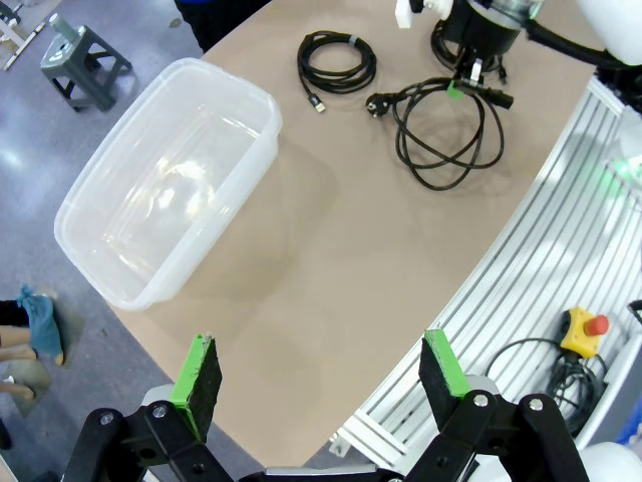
Of the surface at (512, 139) and the surface at (40, 230), nearest the camera position is the surface at (512, 139).
Of the surface at (442, 50) and the surface at (27, 145), nearest the camera position is the surface at (442, 50).
Of the surface at (372, 177) and the surface at (609, 191), nearest the camera position is the surface at (372, 177).
Judging by eye, the surface at (37, 365) is 140.0 cm from the camera.
The distance from the surface at (37, 365) to the surface at (442, 50) is 210.0 cm.
A string stretched from the surface at (512, 139) to the surface at (27, 145) would measure 245.9 cm.
